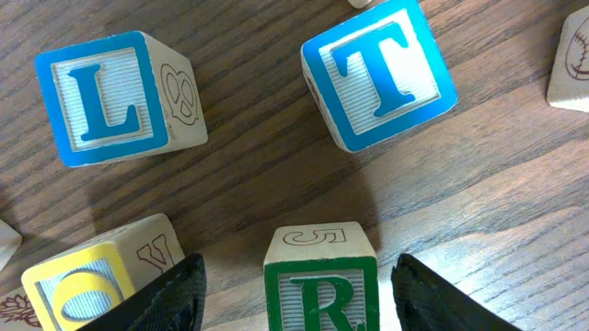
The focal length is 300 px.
If the gripper slid straight sideways into the block at <117, 82>, which side of the block at <117, 82>, as the camera sees it, would not take the hit, left or right?
Answer:
Left
If you reflected this image in a mirror held along its bottom edge, would the reflection show the cube at <319, 262> to the right or left of the block at <117, 82>?
Answer:
Right
